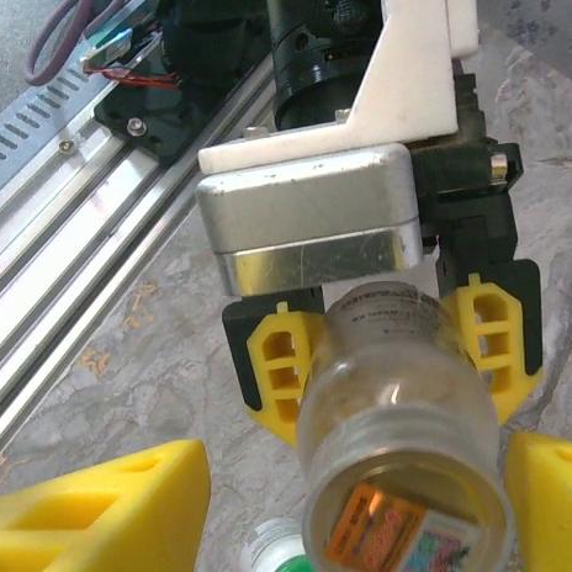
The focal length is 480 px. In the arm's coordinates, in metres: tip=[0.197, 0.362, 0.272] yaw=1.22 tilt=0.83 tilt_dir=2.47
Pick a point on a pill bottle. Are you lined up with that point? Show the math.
Pill bottle: pixel (400, 450)
Where the gripper would land if it went straight down: (357, 458)
Offset right in the image ≈ 0.003 m
Offset up in the image ≈ 0.002 m
Image right, in the arm's axes = (cos(yaw), sin(yaw)) = (cos(1.22), sin(1.22)) = (0.344, 0.939)
Image up, in the arm's axes = (-sin(yaw), cos(yaw)) = (-0.939, 0.344)
Move = offset right * image right + offset up * image up = 0.003 * (0.344, 0.939) + 0.002 * (-0.939, 0.344) = (-0.001, 0.004) m
New position = tip + move = (0.197, 0.362) + (-0.001, 0.004) = (0.196, 0.366) m
Length of the move = sqrt((-0.001)^2 + 0.004^2) = 0.004 m
Lined up (within 0.02 m)? 0.004 < 0.02, so yes
